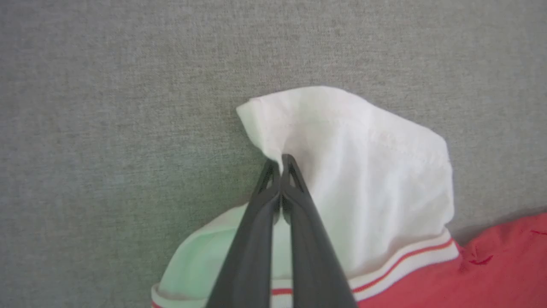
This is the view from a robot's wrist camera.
(1) If I'm looking through this camera, how far away is the spot at pixel x=191, y=117?
(A) 0.169 m
(B) 0.096 m
(C) 0.055 m
(D) 0.296 m
Solution: B
(2) Tell me the distance from the viewpoint to the spot at pixel x=226, y=53.
(A) 0.098 m
(B) 0.156 m
Solution: A
(3) what is distance of the spot at pixel x=211, y=111 to the camera
(A) 0.097 m
(B) 0.045 m
(C) 0.021 m
Solution: A
(4) Between the spot at pixel x=461, y=297 and the spot at pixel x=80, y=155, which is at greater depth?
(A) the spot at pixel x=80, y=155
(B) the spot at pixel x=461, y=297
Solution: B
(5) Camera-to-spot at pixel x=223, y=37 range?
(A) 0.046 m
(B) 0.098 m
(C) 0.445 m
(D) 0.209 m
Solution: B
